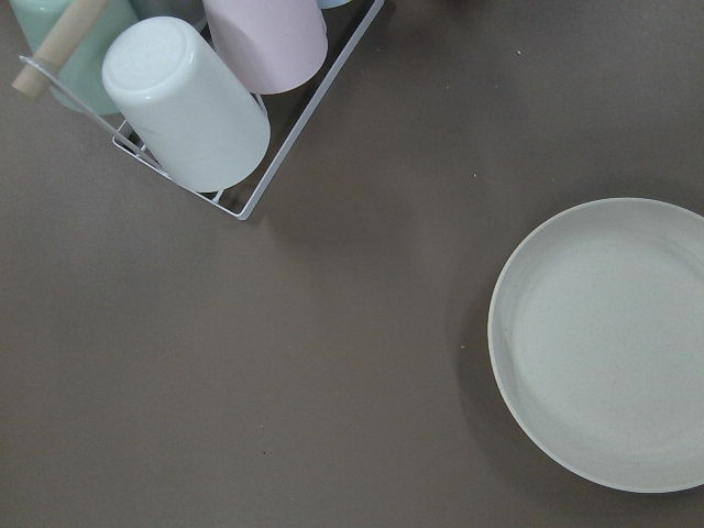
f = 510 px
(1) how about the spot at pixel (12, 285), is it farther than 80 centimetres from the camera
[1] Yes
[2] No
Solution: 2
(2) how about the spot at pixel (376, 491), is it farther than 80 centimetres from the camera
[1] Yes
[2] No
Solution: 2
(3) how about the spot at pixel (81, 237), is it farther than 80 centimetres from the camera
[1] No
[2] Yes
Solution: 1
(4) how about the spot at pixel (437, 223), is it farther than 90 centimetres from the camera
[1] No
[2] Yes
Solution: 1
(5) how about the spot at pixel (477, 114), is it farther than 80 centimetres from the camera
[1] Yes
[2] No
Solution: 2
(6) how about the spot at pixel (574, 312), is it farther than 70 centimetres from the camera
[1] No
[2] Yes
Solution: 1
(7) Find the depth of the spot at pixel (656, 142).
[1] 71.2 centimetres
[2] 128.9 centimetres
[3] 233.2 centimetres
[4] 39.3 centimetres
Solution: 4
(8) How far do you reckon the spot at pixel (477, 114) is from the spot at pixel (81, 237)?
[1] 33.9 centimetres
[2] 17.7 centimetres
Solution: 1
